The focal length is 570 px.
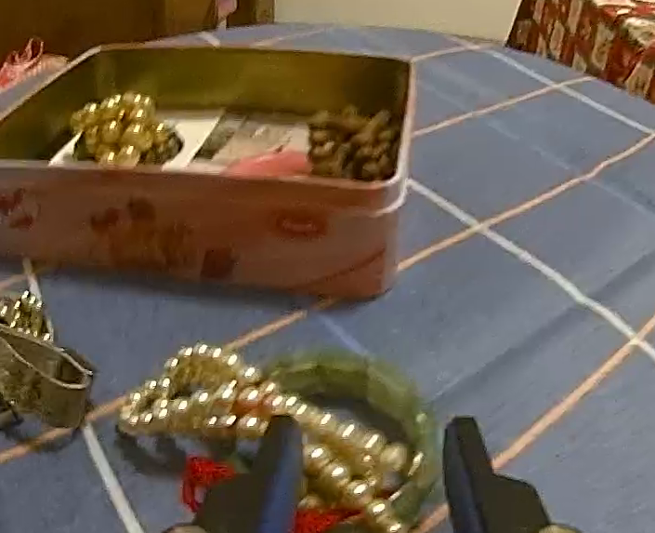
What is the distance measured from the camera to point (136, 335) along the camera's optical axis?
198 mm

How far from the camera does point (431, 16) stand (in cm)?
219.1

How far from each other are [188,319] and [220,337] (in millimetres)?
16

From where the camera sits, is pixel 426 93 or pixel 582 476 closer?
pixel 582 476

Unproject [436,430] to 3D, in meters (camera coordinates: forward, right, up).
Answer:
(0.155, 0.031, -0.046)

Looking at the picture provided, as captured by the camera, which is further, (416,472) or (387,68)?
(387,68)

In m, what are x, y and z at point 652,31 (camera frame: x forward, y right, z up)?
(0.697, 0.477, 0.358)

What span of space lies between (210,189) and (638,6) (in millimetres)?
970

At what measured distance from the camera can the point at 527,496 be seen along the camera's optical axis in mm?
86

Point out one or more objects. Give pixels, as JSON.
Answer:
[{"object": "pearl necklace", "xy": [235, 400]}]

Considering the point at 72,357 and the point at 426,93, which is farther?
the point at 426,93

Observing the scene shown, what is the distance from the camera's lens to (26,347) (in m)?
0.152

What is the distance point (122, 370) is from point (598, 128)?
32.2 cm

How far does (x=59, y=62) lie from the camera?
3.789 ft

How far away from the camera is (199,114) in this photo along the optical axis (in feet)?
1.115

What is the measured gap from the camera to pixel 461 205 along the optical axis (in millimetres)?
270

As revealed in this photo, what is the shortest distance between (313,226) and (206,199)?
0.040m

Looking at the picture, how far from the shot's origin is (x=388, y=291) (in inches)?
8.62
